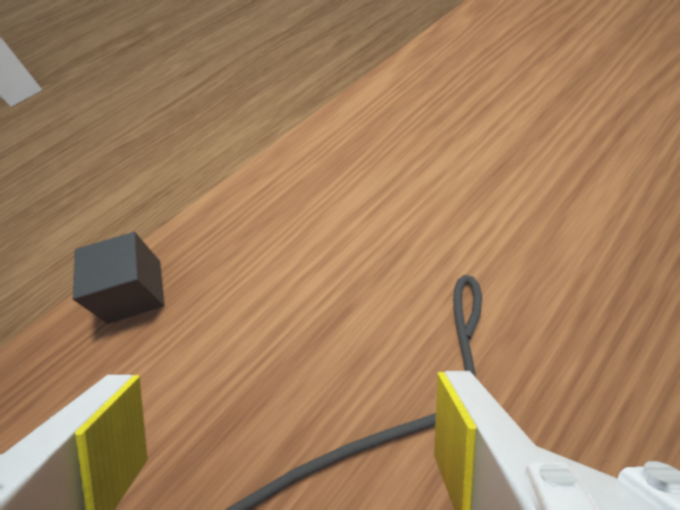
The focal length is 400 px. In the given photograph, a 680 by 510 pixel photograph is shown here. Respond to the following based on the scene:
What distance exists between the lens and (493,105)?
1.197 ft

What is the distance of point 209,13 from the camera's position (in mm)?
2164

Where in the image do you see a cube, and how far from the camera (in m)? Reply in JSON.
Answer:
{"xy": [117, 278], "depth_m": 0.247}

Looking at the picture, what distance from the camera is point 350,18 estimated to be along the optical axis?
6.655 ft

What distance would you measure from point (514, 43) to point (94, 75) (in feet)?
6.977

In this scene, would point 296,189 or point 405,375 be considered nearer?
point 405,375

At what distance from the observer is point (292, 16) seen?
6.829ft

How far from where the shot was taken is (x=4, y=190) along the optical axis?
1.541 m

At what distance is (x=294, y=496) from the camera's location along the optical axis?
211mm

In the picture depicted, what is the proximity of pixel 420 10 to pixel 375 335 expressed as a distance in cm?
221.7

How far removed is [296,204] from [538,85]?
256 millimetres

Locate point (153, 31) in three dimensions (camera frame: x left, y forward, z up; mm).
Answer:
(978, 2106, 1173)

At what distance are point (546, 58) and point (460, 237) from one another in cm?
23.9

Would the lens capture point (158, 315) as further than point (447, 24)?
No

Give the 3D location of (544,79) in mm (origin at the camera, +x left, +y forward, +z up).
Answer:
(-193, 380, 166)

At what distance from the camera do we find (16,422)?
0.798 ft

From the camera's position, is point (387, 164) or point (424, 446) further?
point (387, 164)

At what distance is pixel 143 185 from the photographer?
59.09 inches
